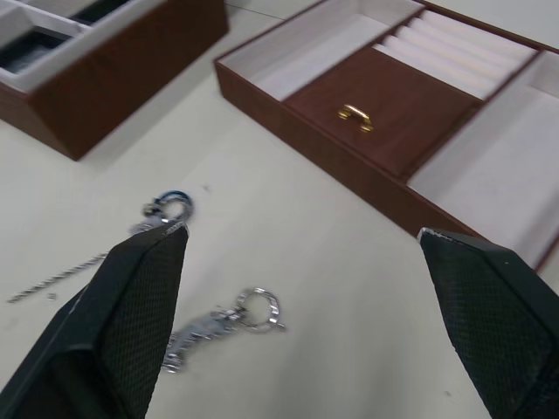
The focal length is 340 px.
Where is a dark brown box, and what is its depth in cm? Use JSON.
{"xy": [72, 109], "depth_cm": 20.1}
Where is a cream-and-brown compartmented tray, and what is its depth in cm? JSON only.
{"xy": [82, 61], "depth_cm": 19.5}
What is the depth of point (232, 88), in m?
0.227
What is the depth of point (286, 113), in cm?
19.6
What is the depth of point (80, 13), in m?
0.280
